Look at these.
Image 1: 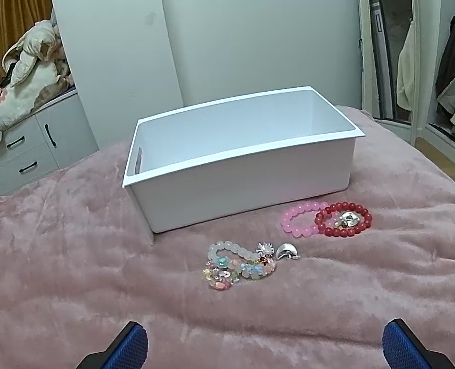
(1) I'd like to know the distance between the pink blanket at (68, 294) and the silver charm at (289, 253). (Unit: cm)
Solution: 28.9 centimeters
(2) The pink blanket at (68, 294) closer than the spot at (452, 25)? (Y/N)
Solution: Y
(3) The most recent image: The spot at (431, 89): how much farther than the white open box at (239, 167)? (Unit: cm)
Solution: 103.9 centimeters
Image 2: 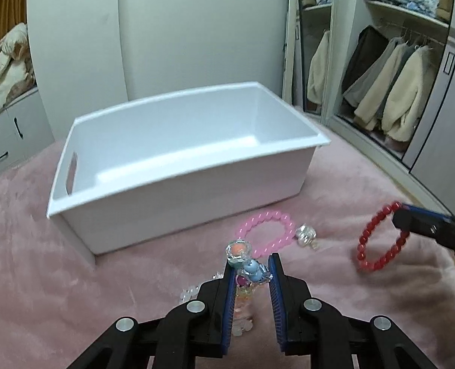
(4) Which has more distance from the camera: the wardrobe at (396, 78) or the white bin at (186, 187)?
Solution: the wardrobe
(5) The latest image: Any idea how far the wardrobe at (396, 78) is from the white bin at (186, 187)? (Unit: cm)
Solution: 158.0 centimeters
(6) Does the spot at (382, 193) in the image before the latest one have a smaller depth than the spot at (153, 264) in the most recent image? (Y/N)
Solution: N
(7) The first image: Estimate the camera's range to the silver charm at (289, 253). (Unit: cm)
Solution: 32.0 centimeters
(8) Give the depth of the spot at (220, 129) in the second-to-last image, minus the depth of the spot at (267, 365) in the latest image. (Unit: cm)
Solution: 32.9 centimeters
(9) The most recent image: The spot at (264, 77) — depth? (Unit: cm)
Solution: 123.0 centimeters
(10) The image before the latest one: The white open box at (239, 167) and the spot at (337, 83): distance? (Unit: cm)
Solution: 122.5 centimeters
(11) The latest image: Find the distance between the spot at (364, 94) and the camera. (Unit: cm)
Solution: 129.3 centimeters
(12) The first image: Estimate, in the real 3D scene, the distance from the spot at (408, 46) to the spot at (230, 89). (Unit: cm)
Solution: 131.8 centimeters
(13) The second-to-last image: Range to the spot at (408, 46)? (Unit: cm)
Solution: 155.3 centimeters
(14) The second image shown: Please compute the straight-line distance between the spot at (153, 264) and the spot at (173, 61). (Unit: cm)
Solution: 103.2 centimeters
